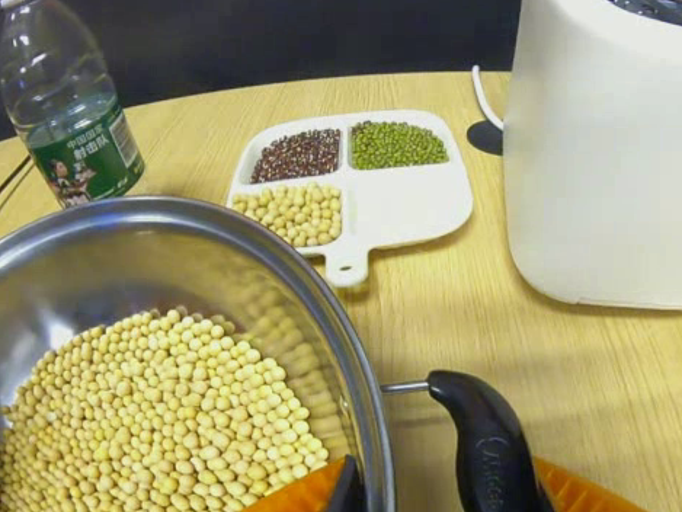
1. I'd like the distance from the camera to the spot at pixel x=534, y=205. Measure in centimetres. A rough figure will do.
20 centimetres
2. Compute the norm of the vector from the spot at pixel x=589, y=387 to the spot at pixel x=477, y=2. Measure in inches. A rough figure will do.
19 inches
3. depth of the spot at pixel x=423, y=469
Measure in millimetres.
172 millimetres
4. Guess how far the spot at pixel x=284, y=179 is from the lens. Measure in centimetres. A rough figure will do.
32 centimetres
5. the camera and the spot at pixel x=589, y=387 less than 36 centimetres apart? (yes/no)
Yes
